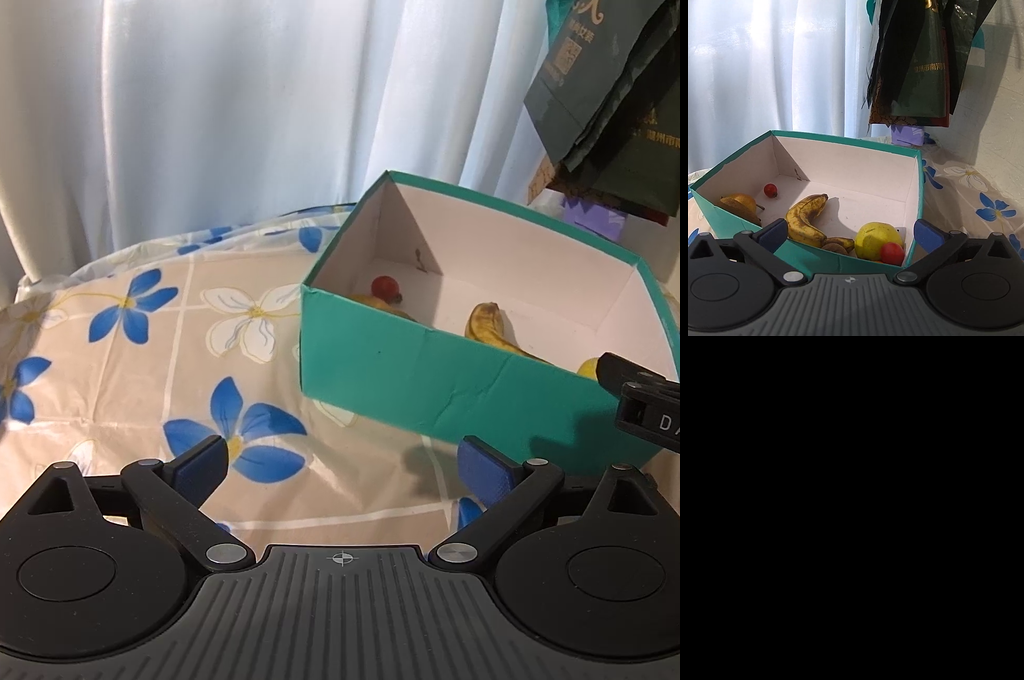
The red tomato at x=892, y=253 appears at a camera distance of 7in.
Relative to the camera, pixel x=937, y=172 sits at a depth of 17in.
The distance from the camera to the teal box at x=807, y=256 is 6in.
